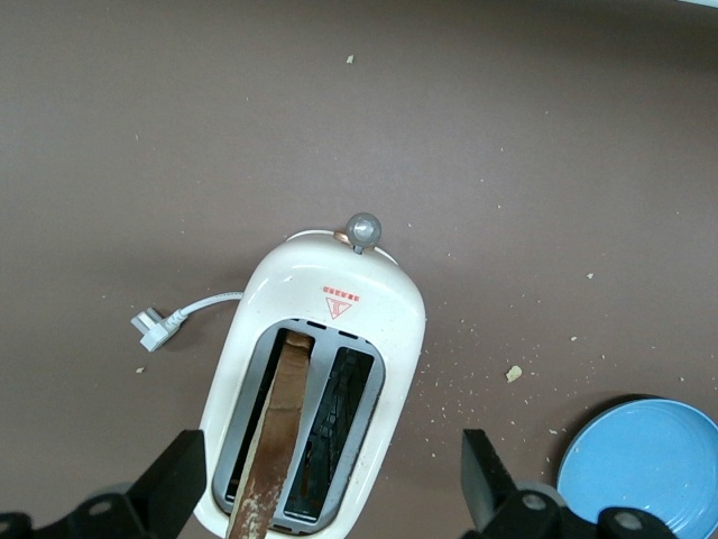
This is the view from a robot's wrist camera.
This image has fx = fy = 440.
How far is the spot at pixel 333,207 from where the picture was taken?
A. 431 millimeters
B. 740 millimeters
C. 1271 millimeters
A
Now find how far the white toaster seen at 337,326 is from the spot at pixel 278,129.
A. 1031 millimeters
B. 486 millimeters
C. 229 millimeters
C
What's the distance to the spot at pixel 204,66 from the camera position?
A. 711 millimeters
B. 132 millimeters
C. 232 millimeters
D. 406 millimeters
D
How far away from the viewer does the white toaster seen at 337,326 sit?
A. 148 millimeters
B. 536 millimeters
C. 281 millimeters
C
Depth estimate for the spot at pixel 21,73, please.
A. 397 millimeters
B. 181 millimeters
A
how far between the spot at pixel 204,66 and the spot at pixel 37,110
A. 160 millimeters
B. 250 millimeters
A
